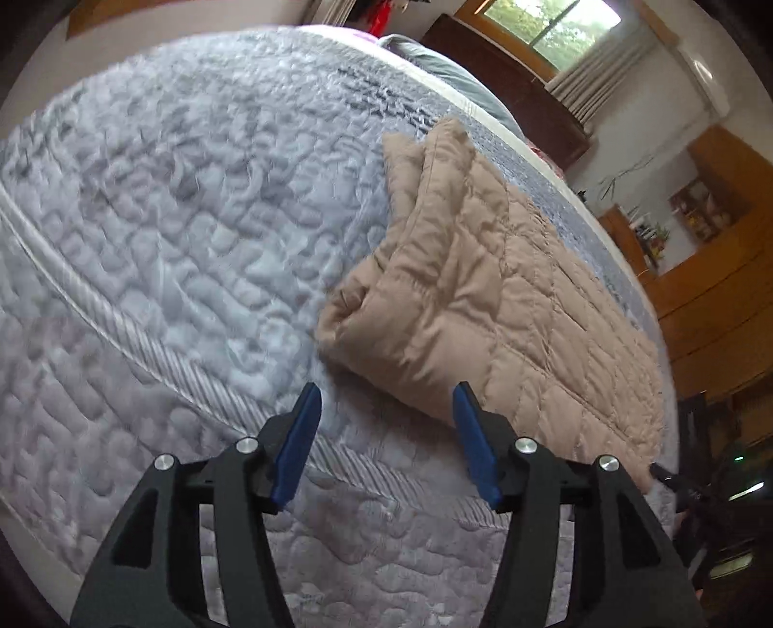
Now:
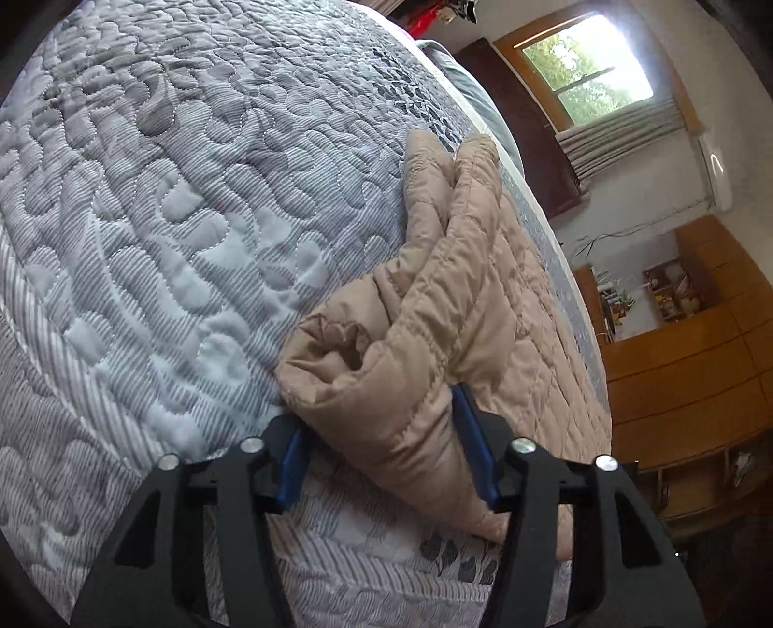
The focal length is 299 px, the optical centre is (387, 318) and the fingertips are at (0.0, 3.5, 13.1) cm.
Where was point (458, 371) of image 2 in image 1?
[451, 307]
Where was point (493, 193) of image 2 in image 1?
[455, 166]
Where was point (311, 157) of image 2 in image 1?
[309, 181]
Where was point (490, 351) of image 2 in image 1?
[476, 288]
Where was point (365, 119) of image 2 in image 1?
[346, 136]
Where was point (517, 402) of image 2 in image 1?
[520, 328]
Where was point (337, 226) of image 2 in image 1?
[343, 227]
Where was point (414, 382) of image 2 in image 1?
[403, 311]
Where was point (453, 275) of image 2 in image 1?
[422, 236]
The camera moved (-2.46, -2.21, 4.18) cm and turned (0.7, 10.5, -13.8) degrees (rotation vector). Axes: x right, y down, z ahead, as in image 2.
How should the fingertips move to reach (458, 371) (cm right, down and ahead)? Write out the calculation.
Match in image 1: (451, 307)
Lens distortion: small
Without the rotation = (451, 307) rotated by (-0.7, -10.5, 13.8) degrees = (396, 320)
Parallax in x = 396 - 458 = -62 px
Pixels from centre = 396 - 387 = 9 px
Depth = (focal length × move right - pixels from centre × move ahead) / parallax = (299 × (-2.46) - 9 × 4.18) / (-62) = (-735.54 - 37.62) / (-62) = -773.16 / (-62) = 12.5 cm
Right of the camera = (x - centre x) × depth / focal length = (458 - 387) × 12.5 / 299 = 3.0 cm
Down from the camera = (y - centre y) × depth / focal length = (371 - 318) × 12.5 / 299 = 2.2 cm
From the fingertips = (right, down, depth) - fingertips = (3.0, 2.2, 12.5) - (0.0, 3.5, 13.1) = (3.0, -1.3, -0.6) cm
Would the fingertips close on that exact spot? maybe
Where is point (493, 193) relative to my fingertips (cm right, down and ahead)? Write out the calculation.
Match in image 1: (455, 166)
Lens distortion: large, but it has little effect on this depth
Without the rotation = (455, 166) rotated by (-0.7, -10.5, 13.8) degrees = (432, 189)
Parallax in x = 432 - 493 = -61 px
Pixels from centre = 432 - 387 = 45 px
Depth = (focal length × move right - pixels from centre × move ahead) / parallax = (299 × (-2.46) - 45 × 4.18) / (-61) = (-735.54 - 188.1) / (-61) = -923.64 / (-61) = 15.1 cm
Right of the camera ≈ 6.0 cm
Down from the camera ≈ -7.1 cm
From the fingertips = (right, down, depth) - fingertips = (6.0, -7.1, 15.1) - (0.0, 3.5, 13.1) = (6.0, -10.6, 2.0) cm
Would the fingertips close on that exact spot? no
